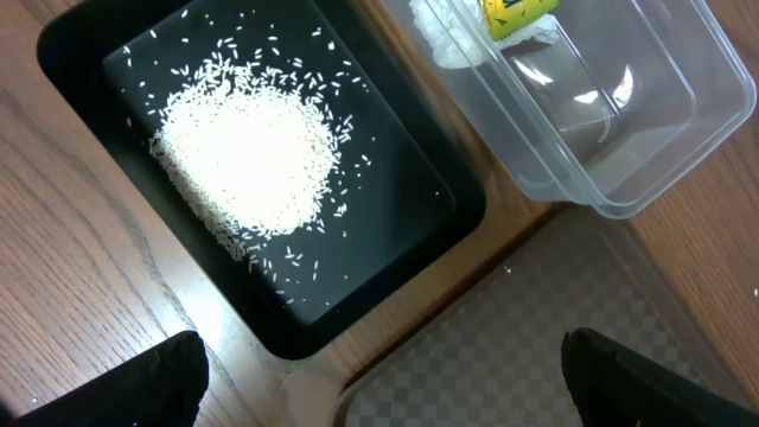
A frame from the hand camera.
How far is the yellow-green wrapper from the closed-fingertip point along each camera axis (x right, y down, z forward)? Report x, y, z in centimetres, measured from the fingertips.
(9.4, -17.2, 17.9)
